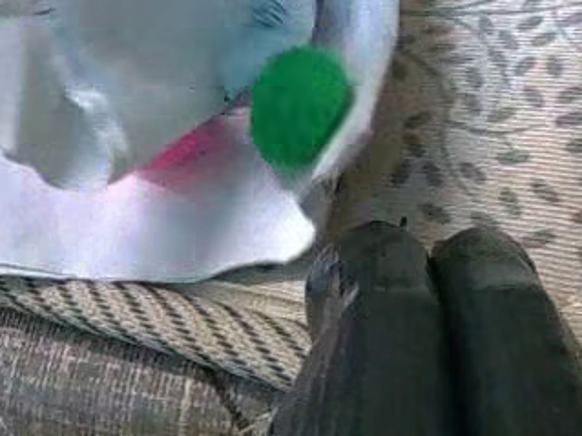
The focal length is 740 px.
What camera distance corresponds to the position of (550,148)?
0.112 m

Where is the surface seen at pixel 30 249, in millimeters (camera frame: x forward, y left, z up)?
(114, 38, -5)

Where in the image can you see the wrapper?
(135, 30)

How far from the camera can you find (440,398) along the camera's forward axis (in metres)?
0.062

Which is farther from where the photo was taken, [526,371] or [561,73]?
[561,73]

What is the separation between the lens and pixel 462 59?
127 mm

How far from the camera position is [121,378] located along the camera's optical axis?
0.359ft

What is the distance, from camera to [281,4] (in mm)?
112

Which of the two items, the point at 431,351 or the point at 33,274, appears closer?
the point at 431,351

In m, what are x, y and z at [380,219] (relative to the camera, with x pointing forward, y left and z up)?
(0.112, -0.014, 0.000)

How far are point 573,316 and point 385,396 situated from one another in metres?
0.043

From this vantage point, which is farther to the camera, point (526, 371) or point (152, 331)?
point (152, 331)

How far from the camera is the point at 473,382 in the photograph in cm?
6.3

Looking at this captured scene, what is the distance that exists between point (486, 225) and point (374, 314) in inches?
1.62

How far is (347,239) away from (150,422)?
0.126 ft

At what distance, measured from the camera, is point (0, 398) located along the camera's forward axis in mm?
116

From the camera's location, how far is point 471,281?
79 mm
